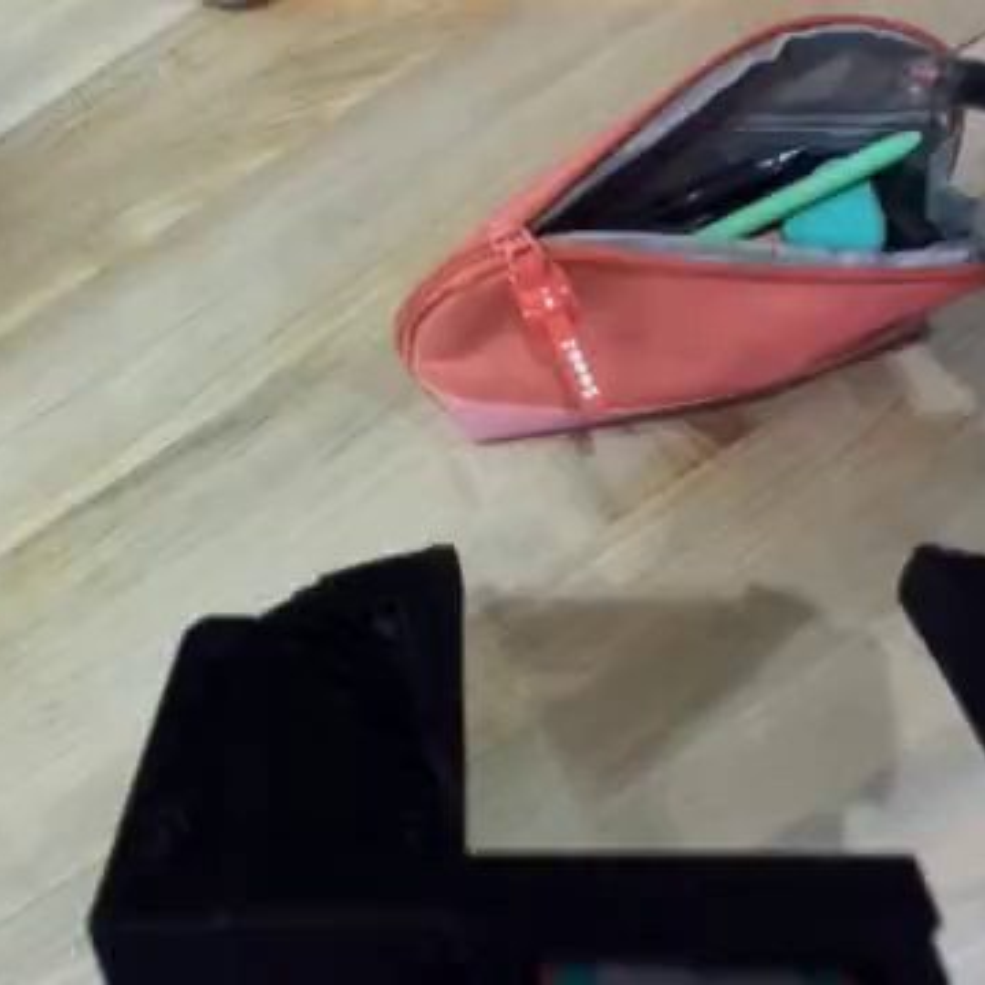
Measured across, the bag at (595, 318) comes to 11 cm.
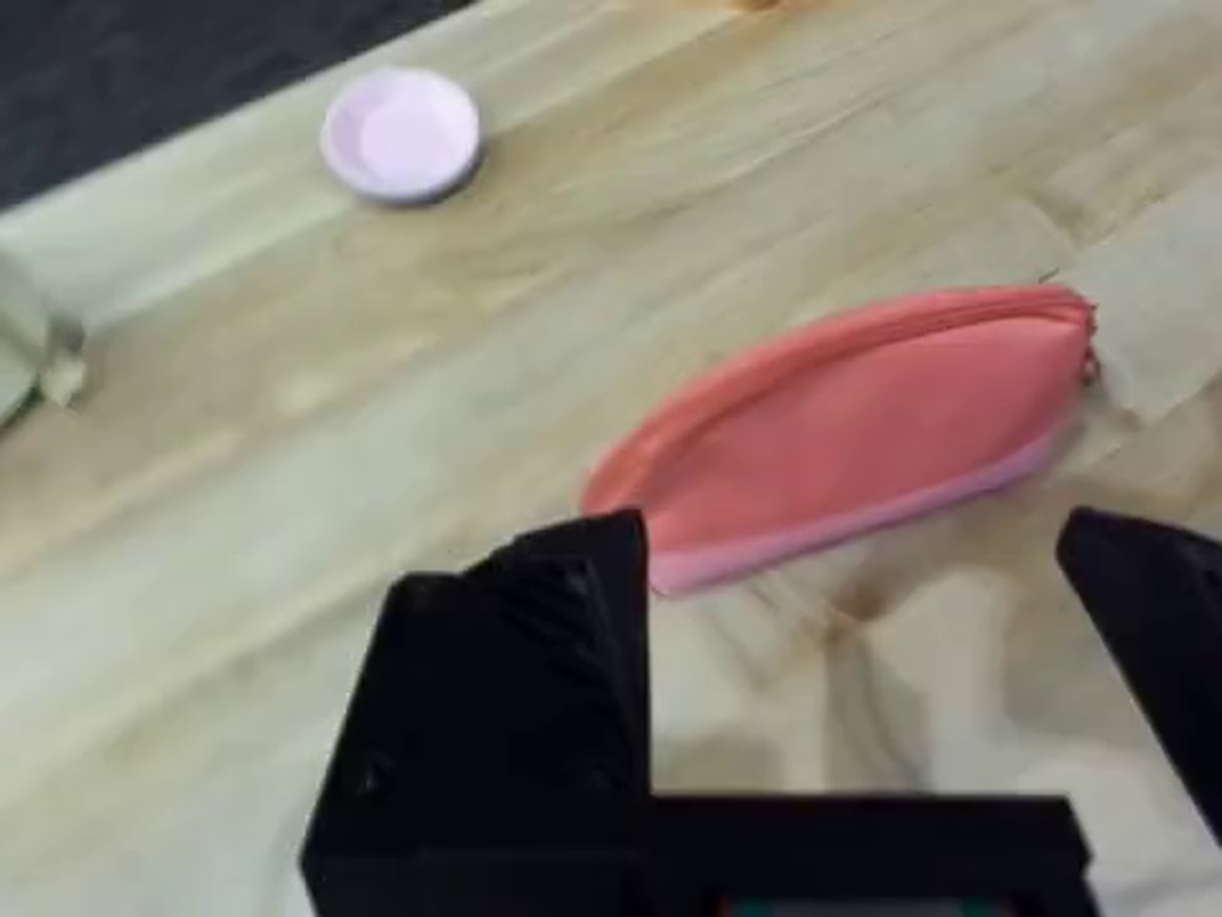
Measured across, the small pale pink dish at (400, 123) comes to 8 cm.
